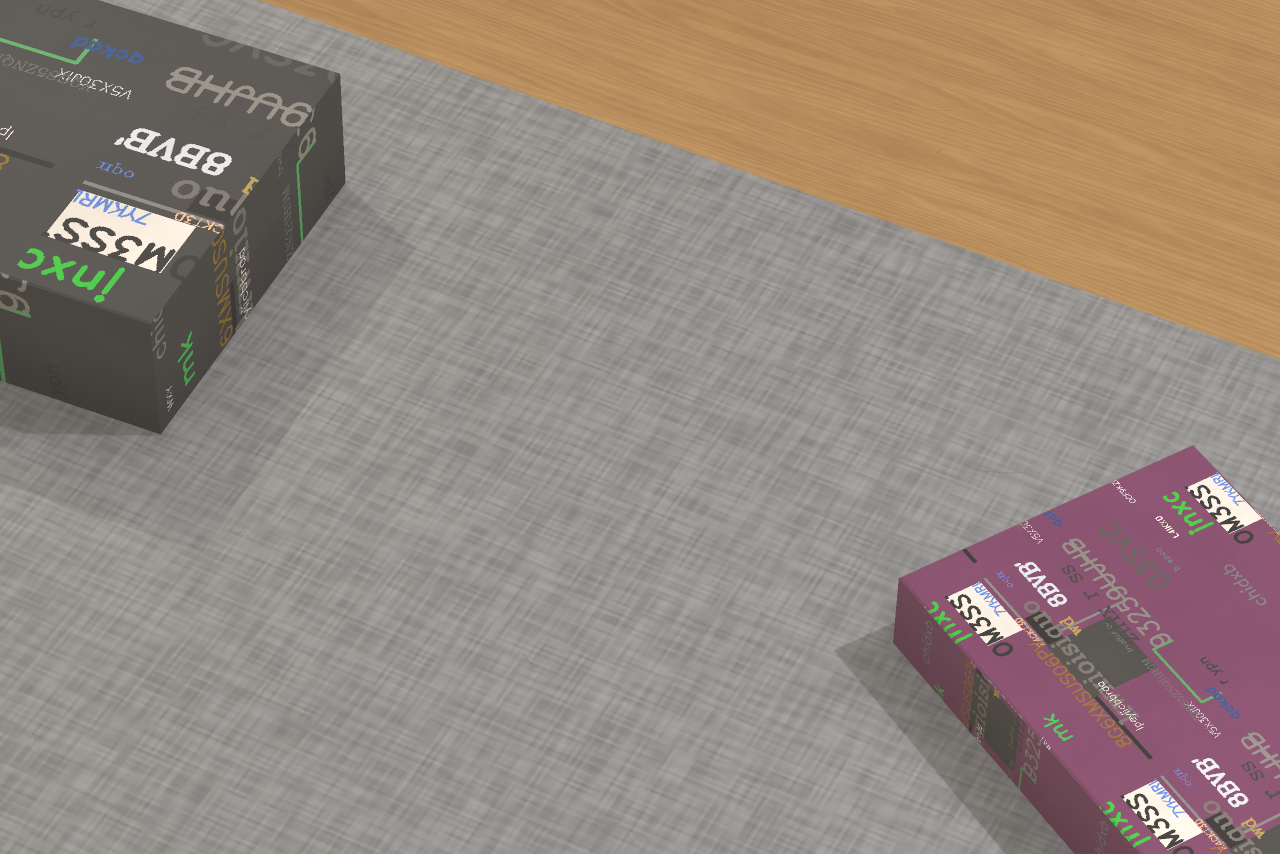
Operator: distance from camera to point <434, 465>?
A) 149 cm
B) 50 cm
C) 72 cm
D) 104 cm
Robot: A) 149 cm
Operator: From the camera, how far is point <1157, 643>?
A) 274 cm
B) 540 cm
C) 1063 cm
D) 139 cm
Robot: D) 139 cm
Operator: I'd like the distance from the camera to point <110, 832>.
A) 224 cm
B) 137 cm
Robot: B) 137 cm
